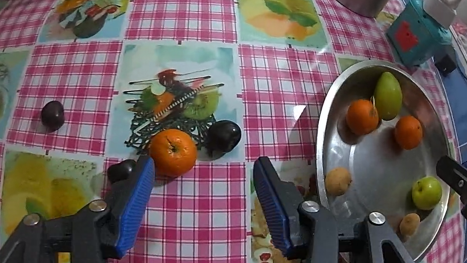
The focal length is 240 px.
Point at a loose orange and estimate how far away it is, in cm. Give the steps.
Location: (173, 153)
Edges: (165, 130), (181, 175)
Span in pixels = √((181 − 165)² + (175 − 130)²) = 48 px
True span ≈ 3.6 cm
Depth = focal length × true span / span in pixels = 240 × 3.6 / 48 = 18.0 cm
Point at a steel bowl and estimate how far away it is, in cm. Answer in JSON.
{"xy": [324, 120], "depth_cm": 17.9}
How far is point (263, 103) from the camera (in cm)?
22.0
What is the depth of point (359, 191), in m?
0.184
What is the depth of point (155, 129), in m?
0.205
